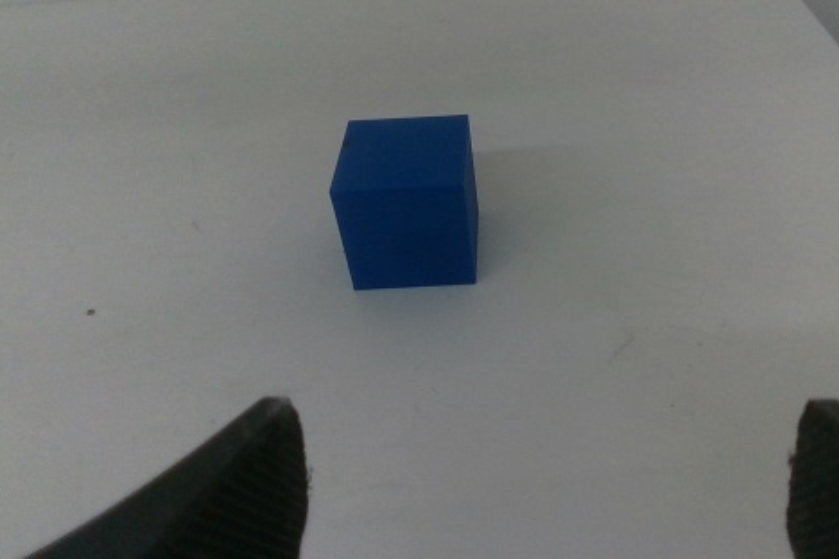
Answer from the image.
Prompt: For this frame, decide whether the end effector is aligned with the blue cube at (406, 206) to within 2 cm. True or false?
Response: false

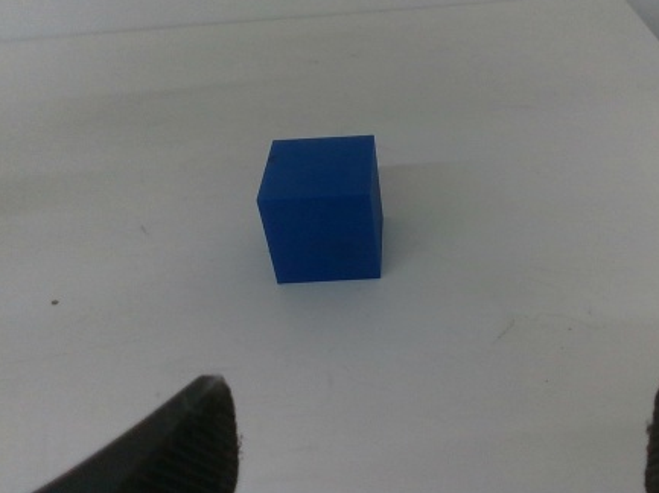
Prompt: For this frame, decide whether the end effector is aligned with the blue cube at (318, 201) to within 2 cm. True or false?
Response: false

